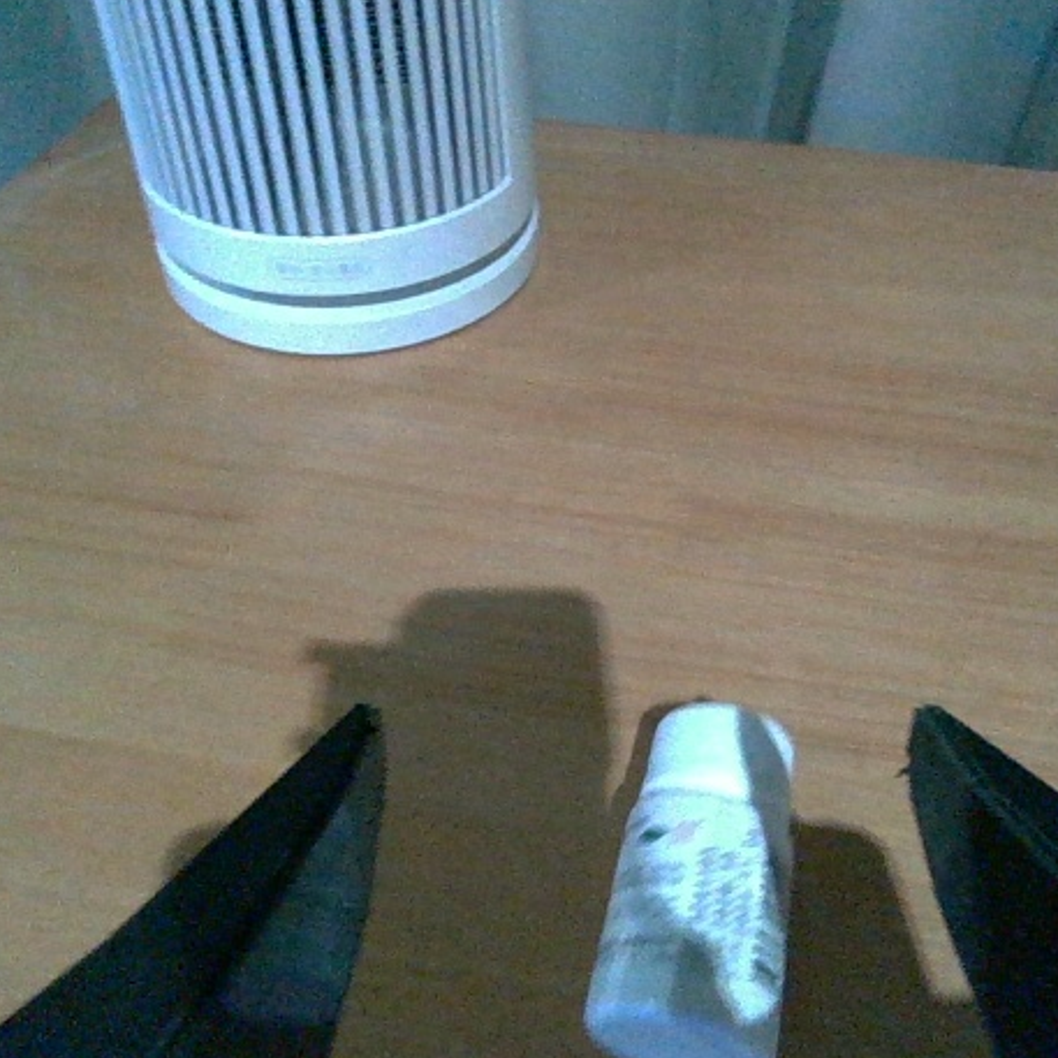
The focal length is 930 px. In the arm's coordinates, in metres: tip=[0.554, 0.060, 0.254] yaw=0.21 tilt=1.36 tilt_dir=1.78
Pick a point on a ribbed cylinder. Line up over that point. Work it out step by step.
Ribbed cylinder: at (322, 156)
Spot straight below the gripper: (617, 922)
Offset right in the picture ≈ -0.072 m
Offset up in the picture ≈ 0.182 m
Picture right, in the arm's axes = (cos(yaw), sin(yaw)) = (cos(0.21), sin(0.21)) = (0.978, 0.208)
Picture up, in the arm's axes = (-sin(yaw), cos(yaw)) = (-0.208, 0.978)
Move = offset right * picture right + offset up * picture up = -0.072 * (0.978, 0.208) + 0.182 * (-0.208, 0.978) = (-0.108, 0.163) m
Goal = tip + move = (0.554, 0.060) + (-0.108, 0.163) = (0.446, 0.223) m
Distance to move = sqrt((-0.108)^2 + 0.163^2) = 0.196 m
Lined up to begin with (within 0.02 m)? 0.196 >= 0.02, so no
